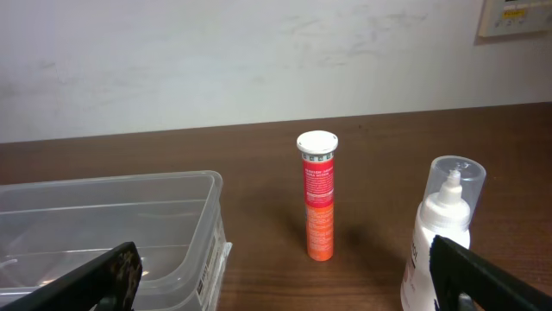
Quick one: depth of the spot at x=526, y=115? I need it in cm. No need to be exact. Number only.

52

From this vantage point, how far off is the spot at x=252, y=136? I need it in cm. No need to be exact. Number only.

58

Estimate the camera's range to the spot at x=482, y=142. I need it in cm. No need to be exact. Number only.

46

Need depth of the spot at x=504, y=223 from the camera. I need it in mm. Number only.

311

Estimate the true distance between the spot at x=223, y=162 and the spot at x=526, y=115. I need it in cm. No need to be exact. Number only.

57

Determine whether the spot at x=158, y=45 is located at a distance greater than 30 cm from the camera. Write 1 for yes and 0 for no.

1

